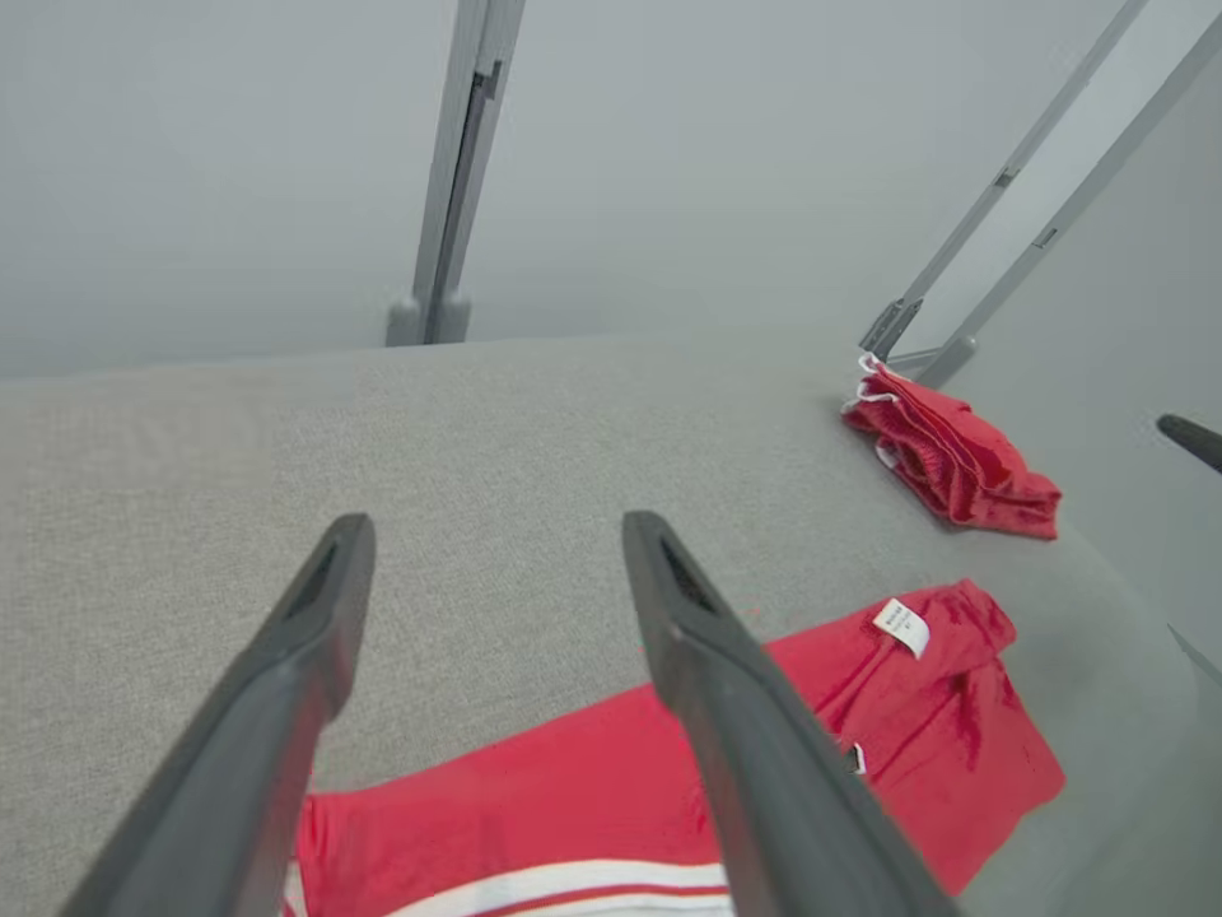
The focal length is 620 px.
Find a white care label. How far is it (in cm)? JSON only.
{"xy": [898, 619], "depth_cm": 36.3}
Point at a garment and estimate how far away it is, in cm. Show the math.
Location: (948, 454)
Opposite edges: (868, 376), (1033, 537)
Size in pixels = sqrt((1033 - 868)^2 + (537 - 376)^2) = 231 px
Physical size: about 19.0 cm
Depth = focal length * physical size / size in pixels = 620 * 19.0 / 231 = 51.0 cm
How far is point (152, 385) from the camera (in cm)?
38.5
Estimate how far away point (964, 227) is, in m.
1.120
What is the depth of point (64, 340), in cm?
59.2
